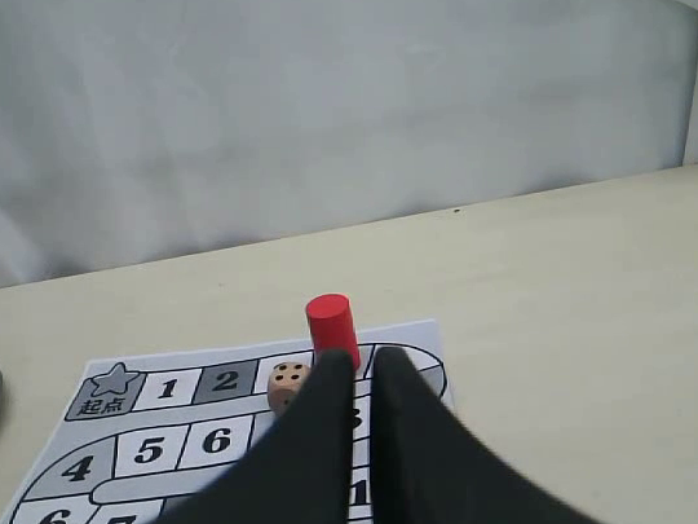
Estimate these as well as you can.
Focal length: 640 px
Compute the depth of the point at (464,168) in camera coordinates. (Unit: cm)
72.2
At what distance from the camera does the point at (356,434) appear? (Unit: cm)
42.5
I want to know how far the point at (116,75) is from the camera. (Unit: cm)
64.4
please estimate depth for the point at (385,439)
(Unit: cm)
9.3
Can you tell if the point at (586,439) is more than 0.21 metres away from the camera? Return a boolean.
True
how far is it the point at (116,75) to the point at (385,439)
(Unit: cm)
63.8
